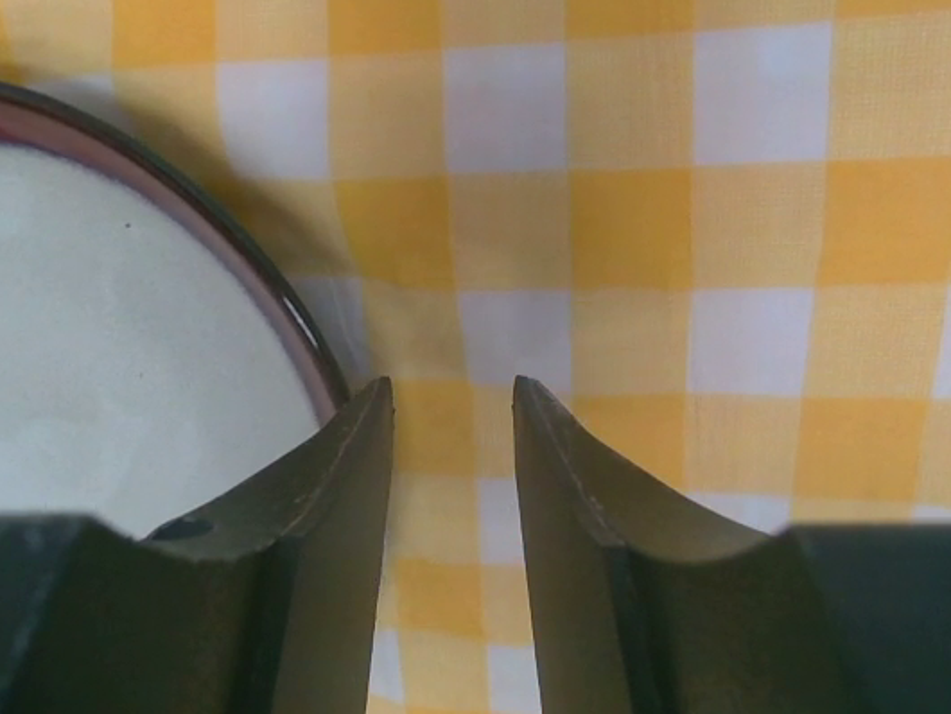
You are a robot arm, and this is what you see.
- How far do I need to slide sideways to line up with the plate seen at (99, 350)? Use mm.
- Approximately 95 mm left.
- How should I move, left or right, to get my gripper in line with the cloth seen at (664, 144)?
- Should be right.
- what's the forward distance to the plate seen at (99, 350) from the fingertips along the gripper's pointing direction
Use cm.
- About 2.7 cm along the axis.
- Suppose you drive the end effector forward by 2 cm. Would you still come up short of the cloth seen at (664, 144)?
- yes
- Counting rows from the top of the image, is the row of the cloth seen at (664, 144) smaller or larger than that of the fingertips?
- The row number is smaller for the cloth seen at (664, 144).
